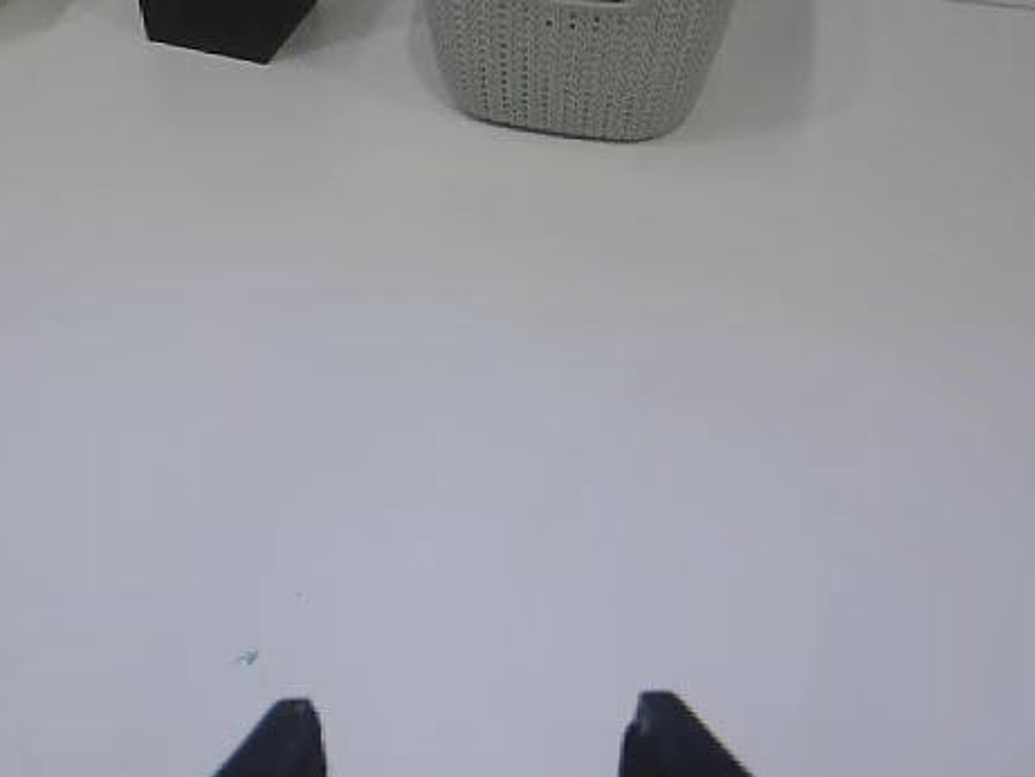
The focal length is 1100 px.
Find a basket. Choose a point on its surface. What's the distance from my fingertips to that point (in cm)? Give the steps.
Where the fingertips would meet: pixel (467, 727), depth ≈ 12.1 cm
Basket: pixel (587, 68), depth ≈ 51.5 cm
Ahead = object depth - fingertip depth = 51.5 - 12.1 = 39.4 cm
Right of the fingertips ≈ 5.2 cm
Down from the fingertips ≈ -22.5 cm
Distance = √(ahead² + right² + down²) = √(39.4² + 5.2² + (-22.5)²) = 45.7 cm
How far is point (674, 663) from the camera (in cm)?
37.0
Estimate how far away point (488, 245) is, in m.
0.500
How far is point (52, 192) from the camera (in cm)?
51.9
